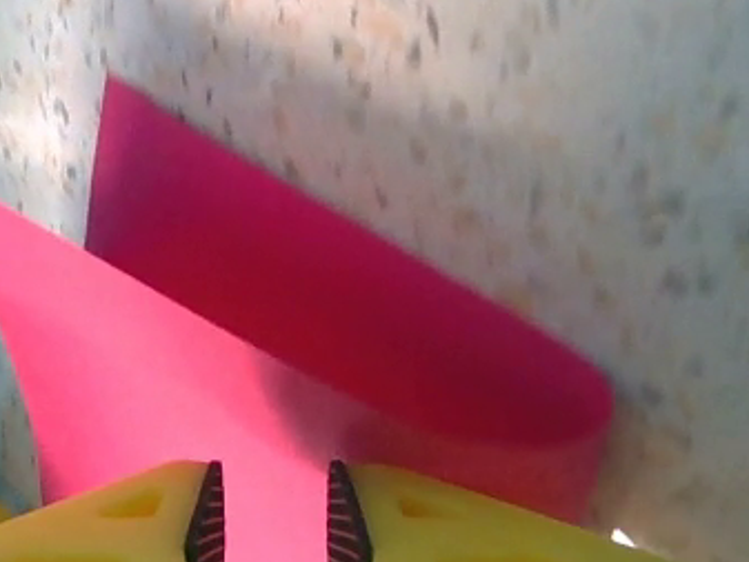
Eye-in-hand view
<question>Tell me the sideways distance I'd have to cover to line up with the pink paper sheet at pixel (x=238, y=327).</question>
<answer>left 0.2 inches</answer>
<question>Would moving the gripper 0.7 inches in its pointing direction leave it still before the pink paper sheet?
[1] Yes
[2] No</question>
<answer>1</answer>
